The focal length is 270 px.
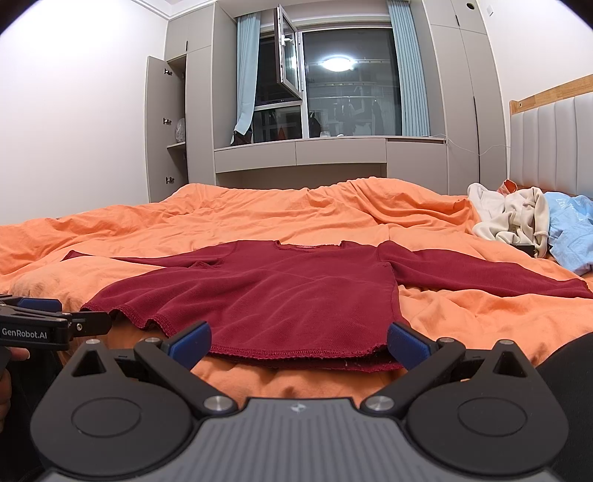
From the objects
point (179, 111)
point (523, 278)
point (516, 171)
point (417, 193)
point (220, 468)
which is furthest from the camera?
point (179, 111)

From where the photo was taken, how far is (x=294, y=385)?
0.193 meters

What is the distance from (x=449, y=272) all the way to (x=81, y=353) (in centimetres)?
50.9

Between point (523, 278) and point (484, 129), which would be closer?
point (523, 278)

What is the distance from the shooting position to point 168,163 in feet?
7.511

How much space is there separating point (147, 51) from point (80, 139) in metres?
1.155

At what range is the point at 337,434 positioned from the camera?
4.6cm

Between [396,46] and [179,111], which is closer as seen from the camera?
[396,46]

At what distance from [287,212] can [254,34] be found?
2391mm

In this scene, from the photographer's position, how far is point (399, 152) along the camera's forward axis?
6.041ft

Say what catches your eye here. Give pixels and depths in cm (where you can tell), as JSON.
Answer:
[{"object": "window", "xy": [334, 85]}, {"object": "shirt", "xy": [297, 293], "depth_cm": 32.3}, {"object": "bed", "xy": [259, 219]}]

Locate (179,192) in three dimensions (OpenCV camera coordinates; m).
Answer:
(-0.708, -0.386, 1.490)

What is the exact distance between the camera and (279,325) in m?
0.251

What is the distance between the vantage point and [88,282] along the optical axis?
328 millimetres

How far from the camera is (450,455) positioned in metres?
0.036

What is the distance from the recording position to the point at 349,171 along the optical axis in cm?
207.5

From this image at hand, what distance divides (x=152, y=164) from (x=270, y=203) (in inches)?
60.86

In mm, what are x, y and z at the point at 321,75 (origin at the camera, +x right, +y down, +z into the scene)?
(244, -2010, 2550)
